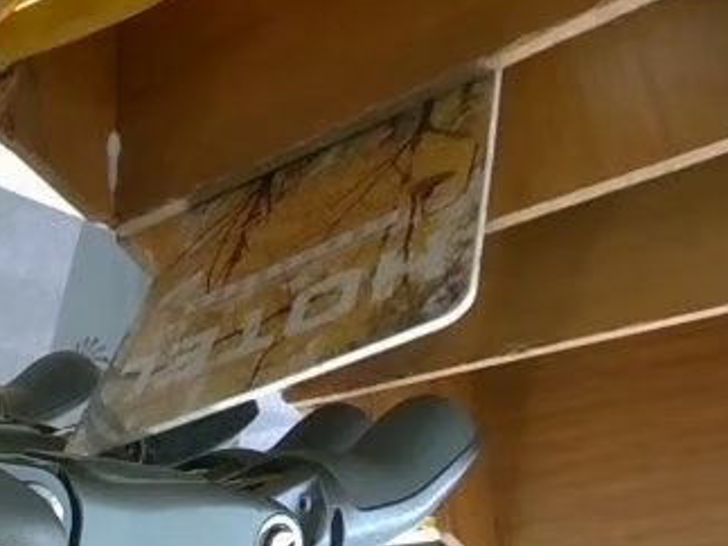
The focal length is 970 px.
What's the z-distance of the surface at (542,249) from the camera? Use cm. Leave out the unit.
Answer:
16.7
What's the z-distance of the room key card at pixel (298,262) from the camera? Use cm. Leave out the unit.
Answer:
11.8
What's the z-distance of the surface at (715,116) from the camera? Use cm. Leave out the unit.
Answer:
13.2
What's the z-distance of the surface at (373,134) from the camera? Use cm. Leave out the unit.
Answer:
13.5
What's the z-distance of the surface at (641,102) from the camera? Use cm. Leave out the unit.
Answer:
13.8
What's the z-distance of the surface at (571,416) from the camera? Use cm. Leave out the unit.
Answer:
23.7
